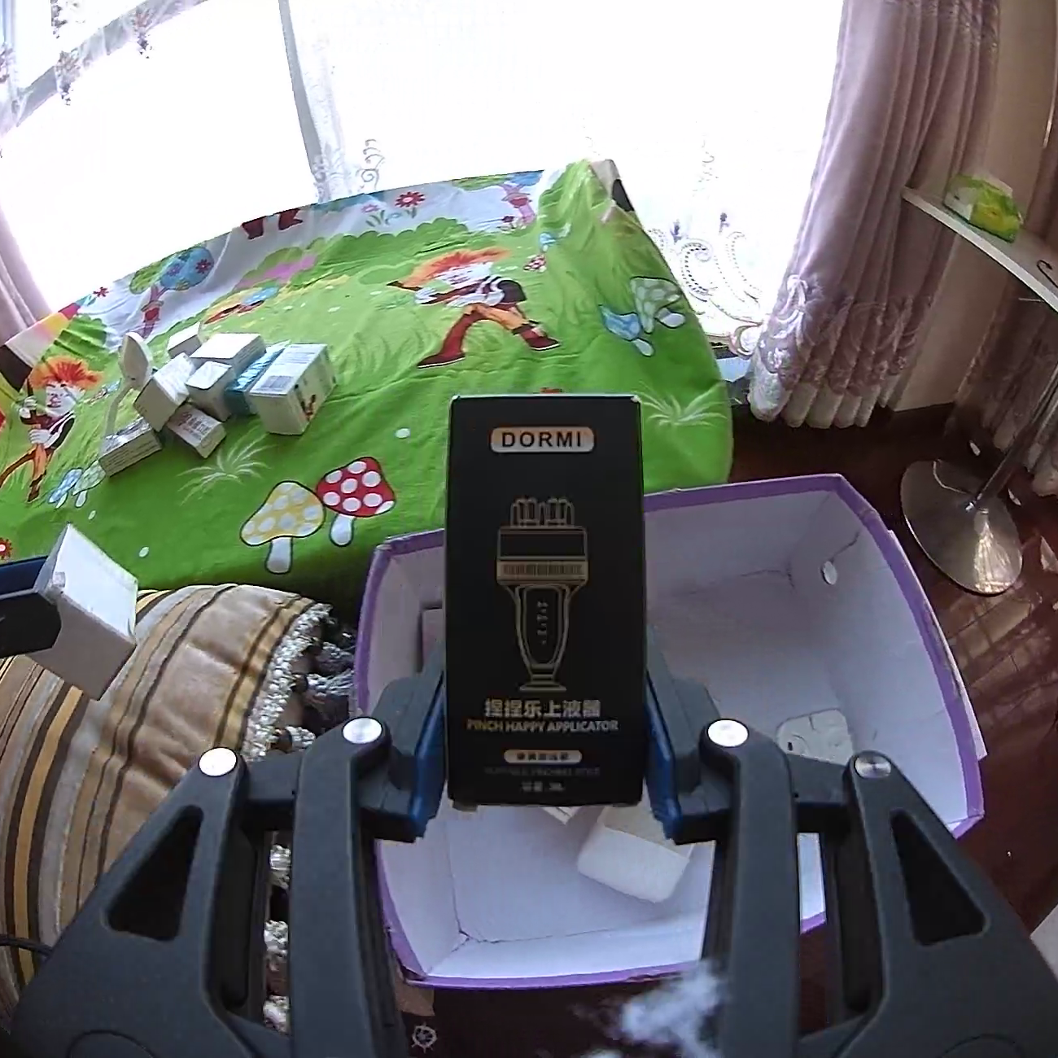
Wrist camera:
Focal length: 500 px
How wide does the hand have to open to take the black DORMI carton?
0.037 metres
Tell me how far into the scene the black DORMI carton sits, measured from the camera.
0.087 metres
